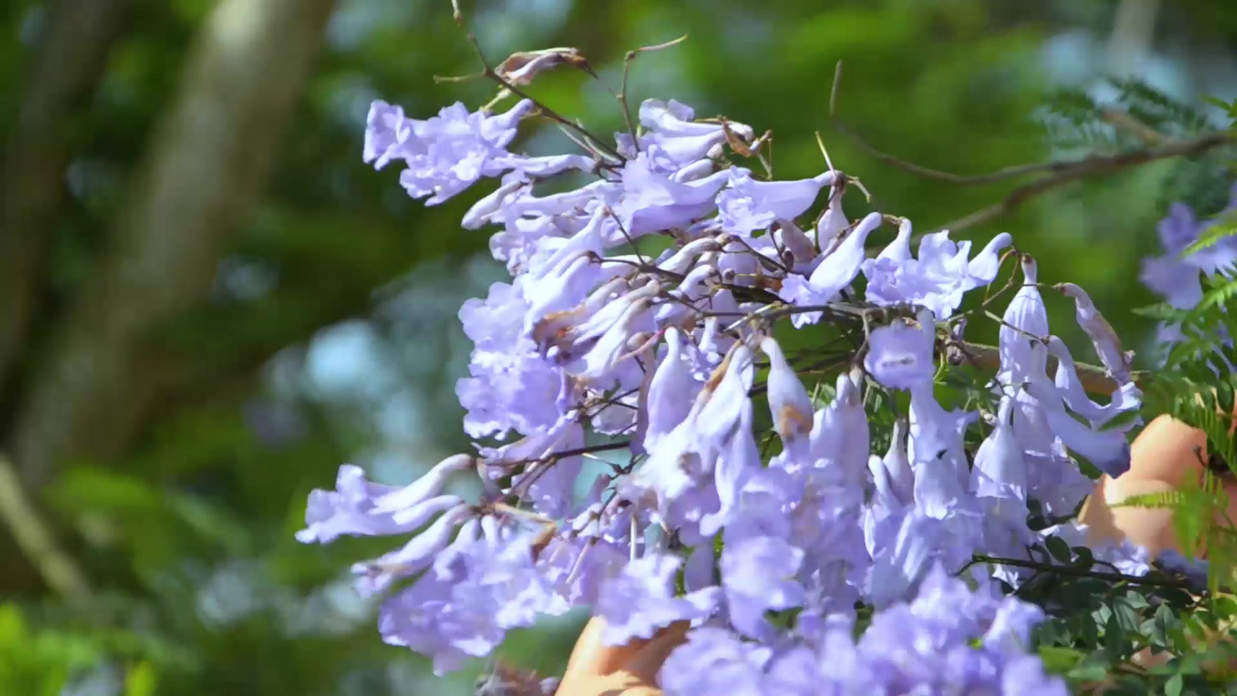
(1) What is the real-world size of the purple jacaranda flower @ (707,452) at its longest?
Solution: Probably 0.046 meters.
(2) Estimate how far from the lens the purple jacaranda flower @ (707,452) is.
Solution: 0.466 meters.
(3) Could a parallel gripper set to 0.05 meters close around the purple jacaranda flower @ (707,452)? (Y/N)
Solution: Y
